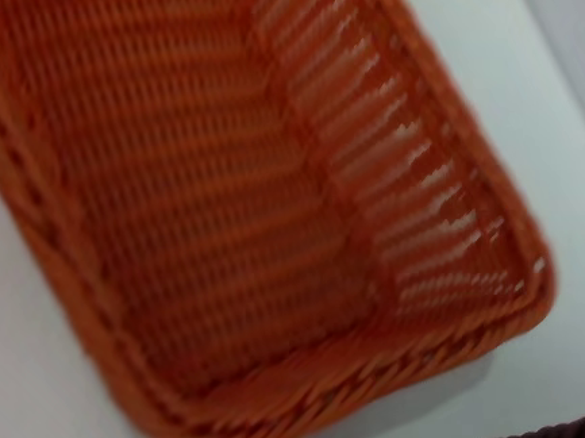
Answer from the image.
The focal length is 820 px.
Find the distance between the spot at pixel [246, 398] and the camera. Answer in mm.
291 mm.
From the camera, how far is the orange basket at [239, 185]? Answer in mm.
381 mm.
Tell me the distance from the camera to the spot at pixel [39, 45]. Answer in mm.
373 mm.
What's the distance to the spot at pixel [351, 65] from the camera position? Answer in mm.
401 mm.
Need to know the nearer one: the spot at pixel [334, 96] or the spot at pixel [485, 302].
The spot at pixel [485, 302].
